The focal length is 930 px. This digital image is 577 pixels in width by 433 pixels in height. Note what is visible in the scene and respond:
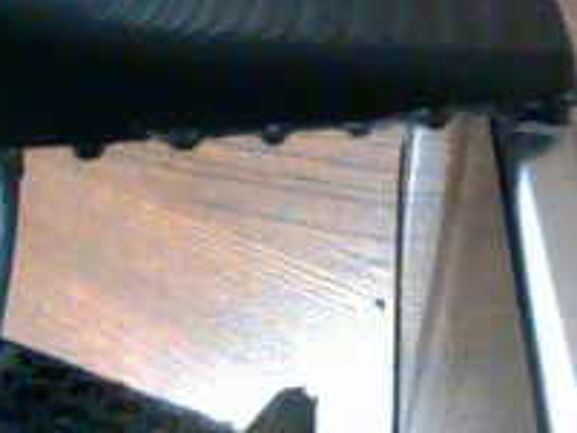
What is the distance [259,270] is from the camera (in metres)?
0.311

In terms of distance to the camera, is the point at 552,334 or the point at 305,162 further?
the point at 305,162

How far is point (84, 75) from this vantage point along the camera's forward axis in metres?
0.062

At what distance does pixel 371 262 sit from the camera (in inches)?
10.48

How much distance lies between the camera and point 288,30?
0.066 m

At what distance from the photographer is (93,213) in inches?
15.79

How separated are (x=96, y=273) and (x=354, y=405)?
0.161 metres

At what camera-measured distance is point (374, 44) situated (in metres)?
0.068

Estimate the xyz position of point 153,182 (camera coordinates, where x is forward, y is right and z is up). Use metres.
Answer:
(0.359, -0.048, 0.014)

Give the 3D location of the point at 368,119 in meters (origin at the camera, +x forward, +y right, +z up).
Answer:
(0.069, 0.006, 0.007)

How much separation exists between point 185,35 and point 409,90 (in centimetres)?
1.7

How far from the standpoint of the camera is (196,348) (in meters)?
0.346

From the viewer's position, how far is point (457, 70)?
0.230ft

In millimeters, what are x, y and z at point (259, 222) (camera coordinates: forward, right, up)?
(308, -8, -1)

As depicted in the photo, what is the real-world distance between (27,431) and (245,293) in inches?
6.96

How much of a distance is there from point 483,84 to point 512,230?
0.041ft

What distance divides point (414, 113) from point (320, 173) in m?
0.210

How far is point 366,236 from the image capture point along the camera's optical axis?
26.8cm

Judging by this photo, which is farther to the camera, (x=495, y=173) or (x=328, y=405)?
(x=328, y=405)
